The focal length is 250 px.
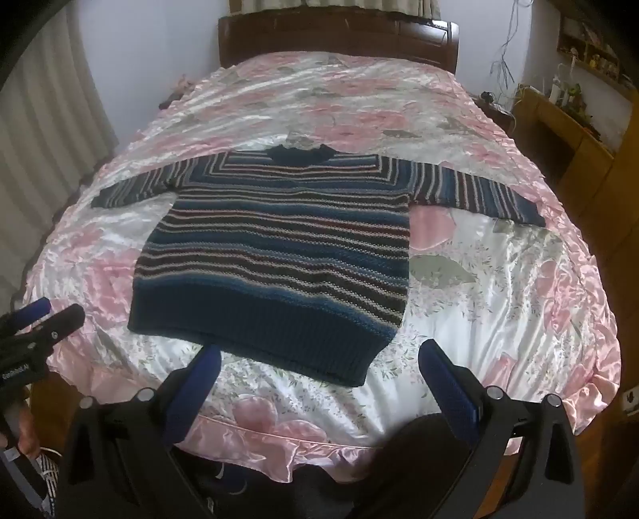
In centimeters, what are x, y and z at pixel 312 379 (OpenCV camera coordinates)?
(-0.9, 14.3, 30.4)

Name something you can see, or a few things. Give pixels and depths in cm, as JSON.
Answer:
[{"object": "sweater", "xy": [271, 255], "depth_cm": 40.6}]

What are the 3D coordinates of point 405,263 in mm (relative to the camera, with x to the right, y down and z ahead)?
(138, -13, 376)

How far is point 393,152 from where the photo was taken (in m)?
0.601

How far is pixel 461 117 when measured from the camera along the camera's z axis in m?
0.766

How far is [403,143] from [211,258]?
612 millimetres

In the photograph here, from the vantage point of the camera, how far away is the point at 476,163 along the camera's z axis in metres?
0.555

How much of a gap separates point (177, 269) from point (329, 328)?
0.282 metres

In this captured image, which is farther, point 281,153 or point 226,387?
point 281,153

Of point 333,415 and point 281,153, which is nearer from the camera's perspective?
point 333,415

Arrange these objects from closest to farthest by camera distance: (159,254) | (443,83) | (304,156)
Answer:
1. (159,254)
2. (304,156)
3. (443,83)

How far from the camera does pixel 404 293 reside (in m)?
0.350

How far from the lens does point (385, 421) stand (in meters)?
0.273

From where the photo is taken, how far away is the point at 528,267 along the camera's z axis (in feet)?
1.155

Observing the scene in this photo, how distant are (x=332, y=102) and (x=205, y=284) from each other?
0.900 m

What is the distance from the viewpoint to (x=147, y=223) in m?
0.459

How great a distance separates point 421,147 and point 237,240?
0.575m

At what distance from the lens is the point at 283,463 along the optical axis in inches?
10.15
